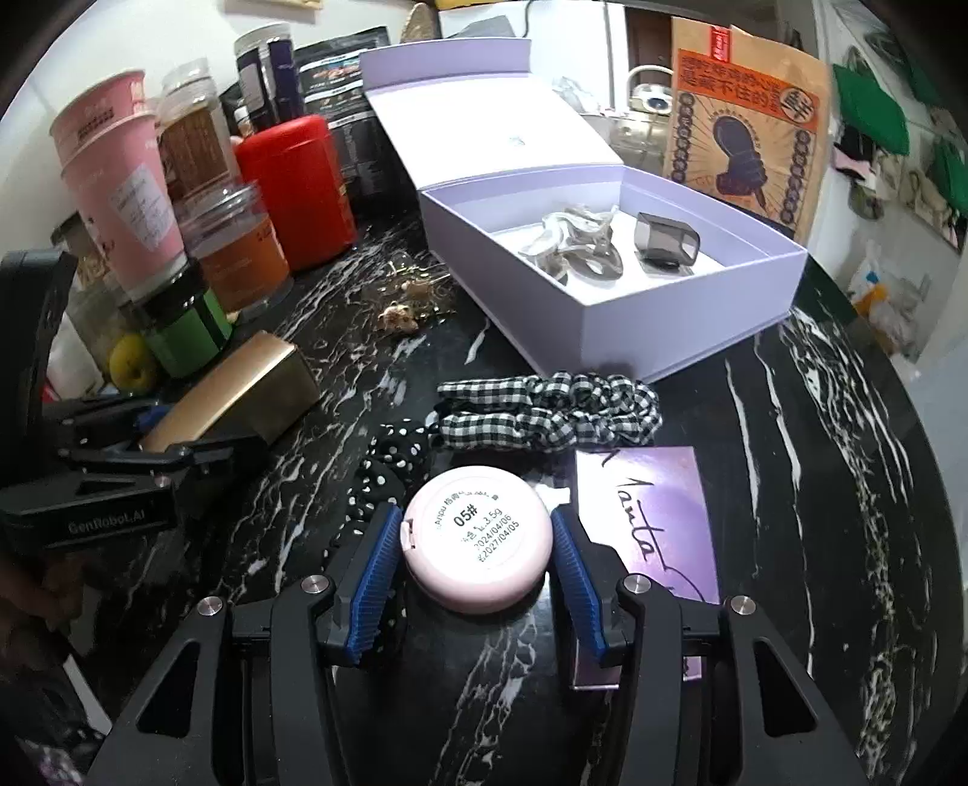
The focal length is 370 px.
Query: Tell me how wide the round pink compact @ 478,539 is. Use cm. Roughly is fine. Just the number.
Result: 5
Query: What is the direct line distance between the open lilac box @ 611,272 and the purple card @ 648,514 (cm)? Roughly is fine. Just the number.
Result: 18
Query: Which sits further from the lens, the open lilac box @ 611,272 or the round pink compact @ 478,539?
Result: open lilac box
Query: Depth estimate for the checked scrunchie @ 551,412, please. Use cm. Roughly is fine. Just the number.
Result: 14
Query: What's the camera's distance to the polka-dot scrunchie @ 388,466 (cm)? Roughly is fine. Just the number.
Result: 13
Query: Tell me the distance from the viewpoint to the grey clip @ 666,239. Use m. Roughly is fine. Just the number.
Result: 0.23
